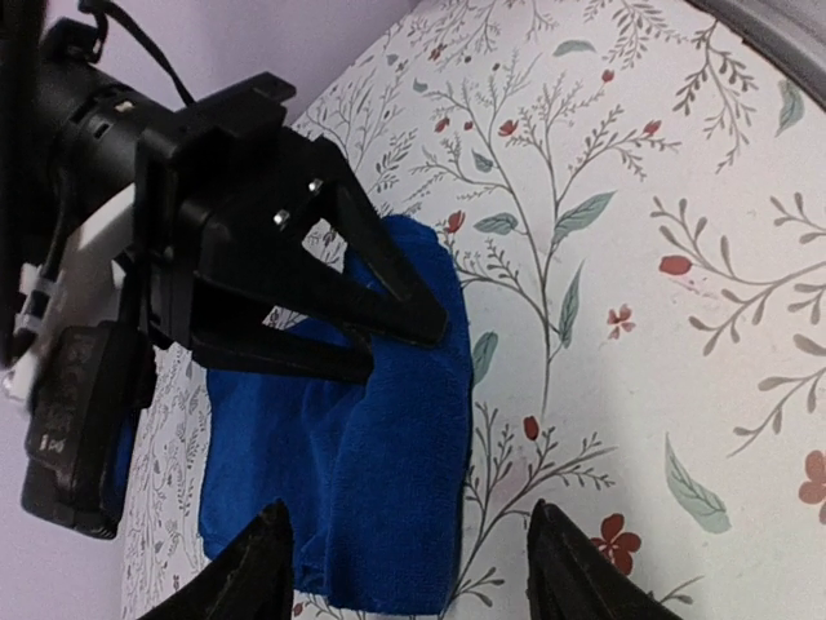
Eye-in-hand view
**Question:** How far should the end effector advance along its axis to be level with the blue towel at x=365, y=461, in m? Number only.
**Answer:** 0.034

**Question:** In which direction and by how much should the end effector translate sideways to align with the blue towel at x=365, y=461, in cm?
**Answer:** 1.4 left

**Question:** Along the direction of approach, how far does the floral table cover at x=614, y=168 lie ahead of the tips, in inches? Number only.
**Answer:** 3.8

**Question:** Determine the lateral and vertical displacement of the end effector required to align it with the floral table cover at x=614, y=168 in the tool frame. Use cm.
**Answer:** 7.8 right; 6.9 up

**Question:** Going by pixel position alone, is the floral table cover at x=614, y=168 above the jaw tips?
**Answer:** yes

